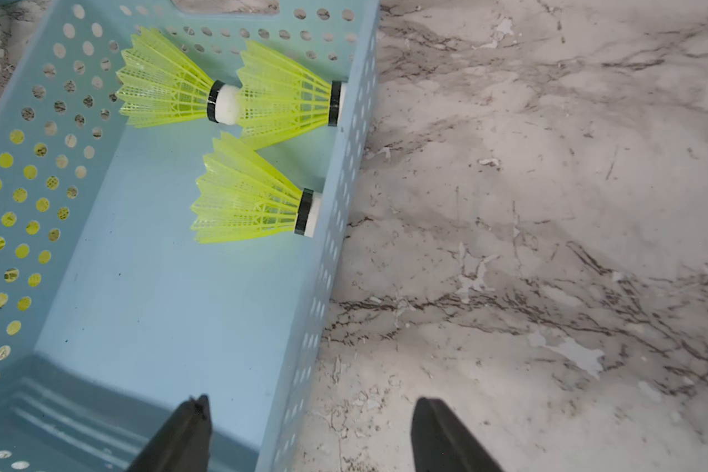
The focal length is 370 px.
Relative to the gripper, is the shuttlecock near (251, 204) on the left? Yes.
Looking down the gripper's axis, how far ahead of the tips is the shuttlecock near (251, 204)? Approximately 0.121m.
